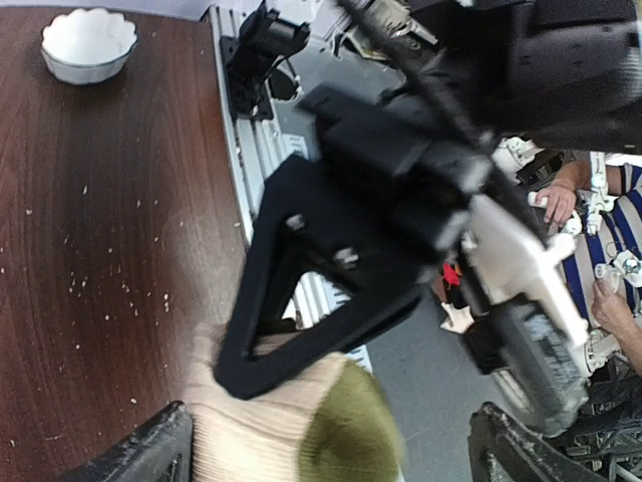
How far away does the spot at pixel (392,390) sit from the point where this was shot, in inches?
About 16.8 in from the camera.
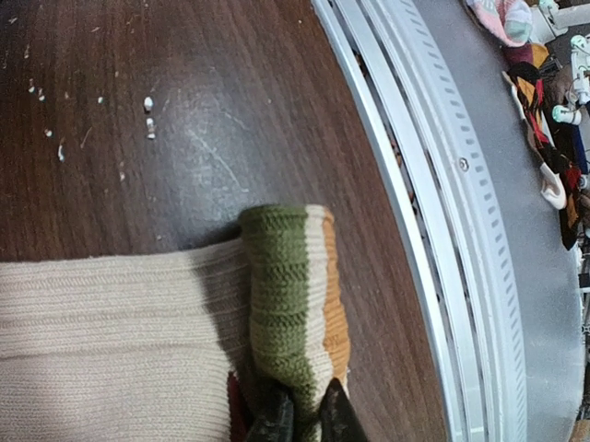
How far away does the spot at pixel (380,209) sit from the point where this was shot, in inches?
About 5.8 in from the camera.
